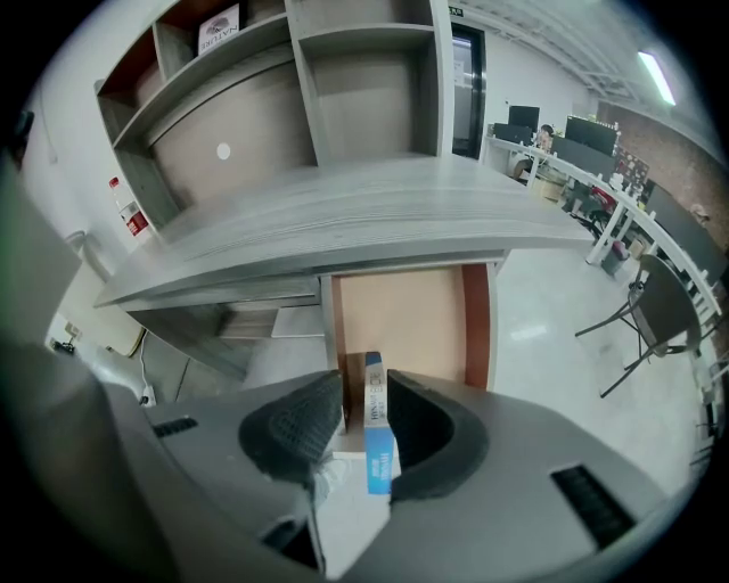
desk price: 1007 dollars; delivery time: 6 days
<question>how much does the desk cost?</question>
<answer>1007 dollars</answer>
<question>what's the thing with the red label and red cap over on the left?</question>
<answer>it's a plastic drink bottle.</answer>
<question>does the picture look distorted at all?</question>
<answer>yes, it has a strong fisheye look with curved lines and dark corners.</answer>
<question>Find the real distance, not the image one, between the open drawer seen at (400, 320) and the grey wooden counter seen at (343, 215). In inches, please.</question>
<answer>about 6.0 inches</answer>
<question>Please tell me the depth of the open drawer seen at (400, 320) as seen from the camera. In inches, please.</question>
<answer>about 8.8 inches</answer>
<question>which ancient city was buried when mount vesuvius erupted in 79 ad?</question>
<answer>pompeii was buried by the eruption, along with nearby herculaneum.</answer>
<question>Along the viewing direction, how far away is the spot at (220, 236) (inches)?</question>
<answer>about 5.8 inches</answer>
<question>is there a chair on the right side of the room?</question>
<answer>yes, there's a dark chair with thin legs on the right.</answer>
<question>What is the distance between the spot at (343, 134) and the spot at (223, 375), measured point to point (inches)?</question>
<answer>about 39.2 inches</answer>
